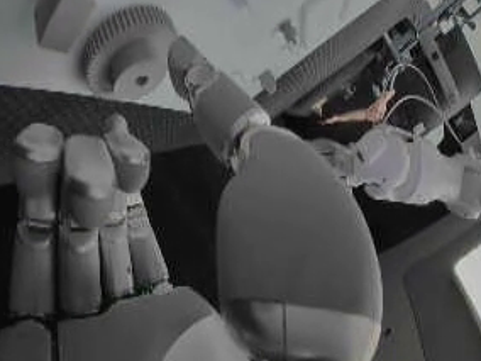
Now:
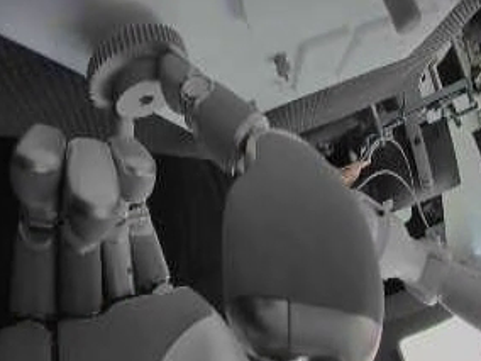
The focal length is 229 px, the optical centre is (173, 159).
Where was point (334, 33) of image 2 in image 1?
out of view
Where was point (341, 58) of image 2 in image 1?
[341, 5]
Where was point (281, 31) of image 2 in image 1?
[282, 2]
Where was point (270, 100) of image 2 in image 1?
[283, 64]
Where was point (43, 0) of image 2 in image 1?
[75, 49]
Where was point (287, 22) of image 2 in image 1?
out of view
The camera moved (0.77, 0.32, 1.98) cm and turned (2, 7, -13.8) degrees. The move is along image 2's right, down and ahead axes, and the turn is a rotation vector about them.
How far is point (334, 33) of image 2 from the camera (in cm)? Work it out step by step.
Match in image 1: out of view, so can't triangulate
Estimated depth: about 16.2 cm
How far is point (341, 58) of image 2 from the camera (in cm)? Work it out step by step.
Match in image 1: (341, 5)
Lens distortion: too large to triangulate
Estimated depth: about 20.7 cm
